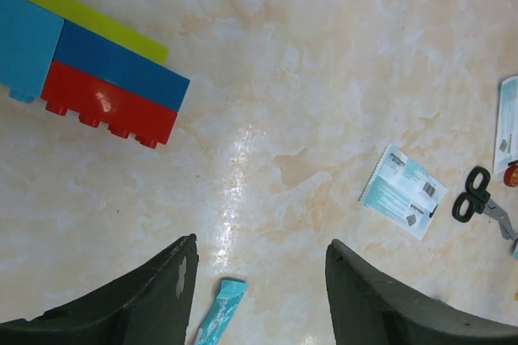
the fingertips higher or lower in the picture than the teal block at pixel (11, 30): Lower.
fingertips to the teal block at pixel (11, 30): 14.3 cm.
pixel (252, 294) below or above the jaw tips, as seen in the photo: Below.
